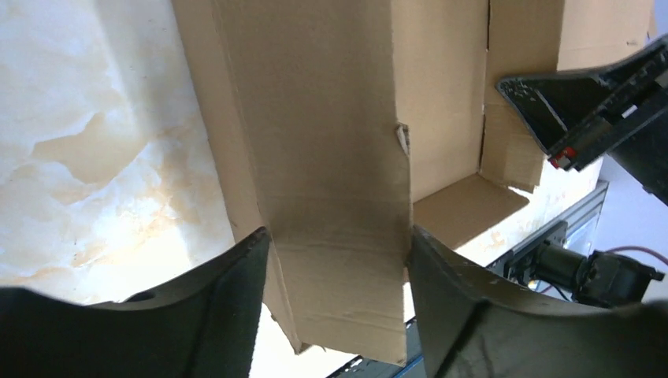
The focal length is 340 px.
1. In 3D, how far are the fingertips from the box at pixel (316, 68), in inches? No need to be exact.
3 inches
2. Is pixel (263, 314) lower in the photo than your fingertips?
yes
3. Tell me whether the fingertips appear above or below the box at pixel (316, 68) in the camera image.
below
